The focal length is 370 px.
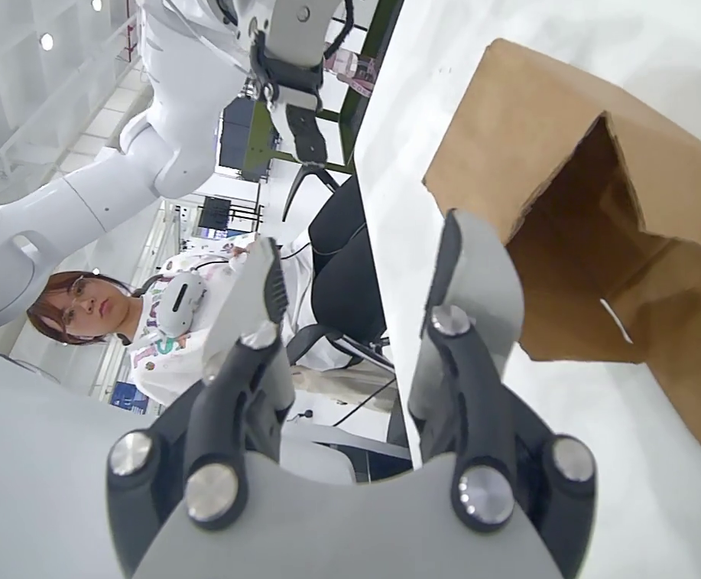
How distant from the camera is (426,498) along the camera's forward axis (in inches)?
2.51

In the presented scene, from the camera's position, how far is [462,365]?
79 millimetres

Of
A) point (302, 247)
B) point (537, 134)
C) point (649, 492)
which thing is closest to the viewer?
point (537, 134)

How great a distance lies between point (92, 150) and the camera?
4.85 m

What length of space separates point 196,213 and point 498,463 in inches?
220.82

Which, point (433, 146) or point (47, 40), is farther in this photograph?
point (47, 40)

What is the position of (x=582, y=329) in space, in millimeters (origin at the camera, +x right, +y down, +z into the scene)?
(103, 18, 156)

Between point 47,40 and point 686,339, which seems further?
point 47,40

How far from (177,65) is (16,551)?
0.45 meters

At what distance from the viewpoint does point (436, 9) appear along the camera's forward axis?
35.1 centimetres

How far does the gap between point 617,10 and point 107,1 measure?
23.385ft

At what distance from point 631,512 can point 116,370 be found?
5300mm

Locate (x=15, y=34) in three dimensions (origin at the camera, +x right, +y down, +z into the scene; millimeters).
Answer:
(-3835, -2835, 3615)

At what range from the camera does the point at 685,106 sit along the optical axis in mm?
135

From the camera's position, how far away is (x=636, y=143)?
10.0 cm

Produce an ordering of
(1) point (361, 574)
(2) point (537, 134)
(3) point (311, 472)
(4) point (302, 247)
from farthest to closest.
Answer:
(4) point (302, 247) > (3) point (311, 472) > (2) point (537, 134) > (1) point (361, 574)

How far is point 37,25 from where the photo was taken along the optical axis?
3.82 m

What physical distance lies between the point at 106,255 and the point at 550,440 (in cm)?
580.7

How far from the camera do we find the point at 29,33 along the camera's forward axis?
3.77 metres

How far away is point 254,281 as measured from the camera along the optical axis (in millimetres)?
103

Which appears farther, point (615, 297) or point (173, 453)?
point (615, 297)

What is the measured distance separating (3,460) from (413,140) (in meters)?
0.50

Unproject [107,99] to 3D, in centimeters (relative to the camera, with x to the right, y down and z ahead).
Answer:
(-368.0, -282.7, 513.4)
